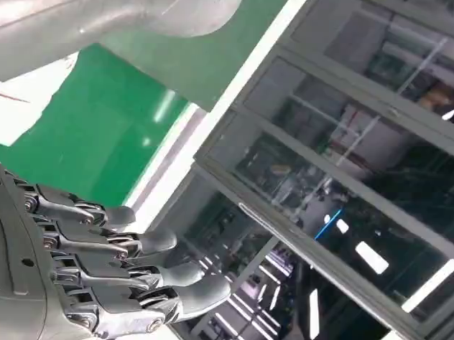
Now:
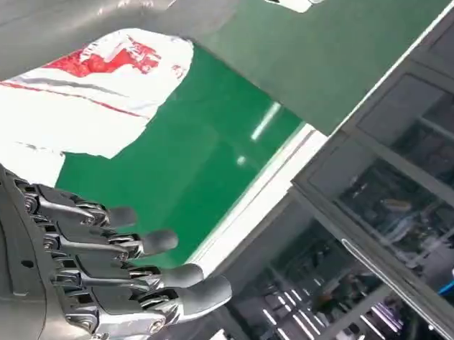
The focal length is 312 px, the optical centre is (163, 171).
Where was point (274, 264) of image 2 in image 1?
[187, 236]
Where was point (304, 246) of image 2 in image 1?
[212, 215]
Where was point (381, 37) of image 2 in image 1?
[242, 29]
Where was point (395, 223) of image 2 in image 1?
[280, 185]
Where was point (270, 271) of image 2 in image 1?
[184, 243]
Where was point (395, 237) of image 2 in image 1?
[282, 197]
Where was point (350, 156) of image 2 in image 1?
[241, 131]
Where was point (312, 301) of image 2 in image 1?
[222, 263]
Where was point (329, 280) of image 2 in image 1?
[233, 242]
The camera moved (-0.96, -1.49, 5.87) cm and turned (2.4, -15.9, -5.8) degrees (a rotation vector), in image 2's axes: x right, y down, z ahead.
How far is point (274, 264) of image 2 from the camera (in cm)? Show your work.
Match in image 1: (187, 236)
Lens distortion: small
Corrected for the turn = (187, 236) rotated by (-2.4, 15.9, 5.8) degrees = (271, 261)
Disparity in x = 271 - 274 = -3 px, too small to triangulate
Depth by eye: about 267.8 cm
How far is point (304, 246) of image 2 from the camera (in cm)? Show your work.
Match in image 1: (212, 215)
Lens distortion: small
Corrected for the turn = (212, 215) rotated by (-2.4, 15.9, 5.8) degrees = (302, 243)
Disparity in y = 243 - 246 = -3 px, too small to triangulate
Depth by eye: about 254.2 cm
